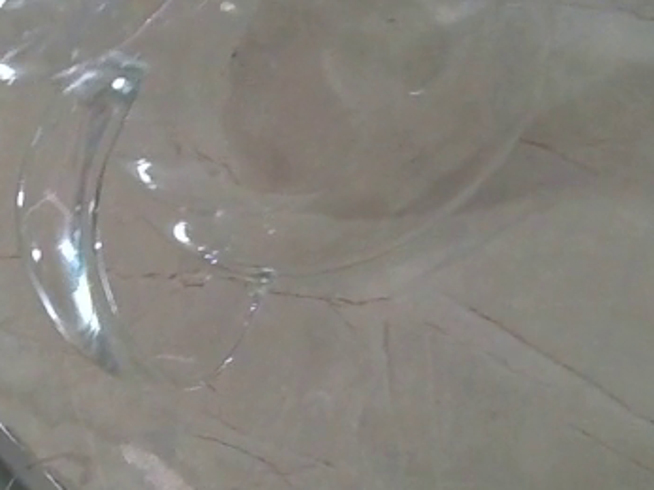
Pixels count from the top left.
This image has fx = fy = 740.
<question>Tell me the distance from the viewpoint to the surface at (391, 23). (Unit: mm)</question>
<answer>189 mm</answer>
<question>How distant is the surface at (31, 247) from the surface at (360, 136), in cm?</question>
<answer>10.1 cm</answer>
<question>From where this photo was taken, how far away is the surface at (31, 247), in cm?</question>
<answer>20.8 cm</answer>
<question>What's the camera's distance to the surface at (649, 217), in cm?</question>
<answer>15.5 cm</answer>
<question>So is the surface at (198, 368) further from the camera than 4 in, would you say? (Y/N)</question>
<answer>Y</answer>
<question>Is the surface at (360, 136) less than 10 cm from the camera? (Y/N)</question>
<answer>N</answer>
